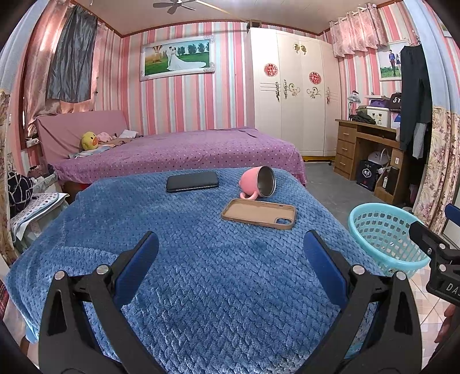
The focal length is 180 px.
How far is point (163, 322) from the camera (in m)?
0.145
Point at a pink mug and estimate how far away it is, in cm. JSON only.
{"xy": [264, 182], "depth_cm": 46.6}
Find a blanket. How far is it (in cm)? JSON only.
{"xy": [229, 296], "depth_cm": 18.9}
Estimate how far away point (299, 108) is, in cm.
238.1
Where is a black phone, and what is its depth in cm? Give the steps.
Position in the image: (206, 179)
Edges: (166, 184), (218, 178)
Apparent size = sqrt((218 - 166)^2 + (184 - 178)^2) = 52 px
Physical size: about 15.3 cm
Depth = focal length * physical size / apparent size = 180 * 15.3 / 52 = 53.0 cm
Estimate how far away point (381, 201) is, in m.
1.300
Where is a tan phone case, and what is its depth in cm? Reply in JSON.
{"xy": [253, 212], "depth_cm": 37.1}
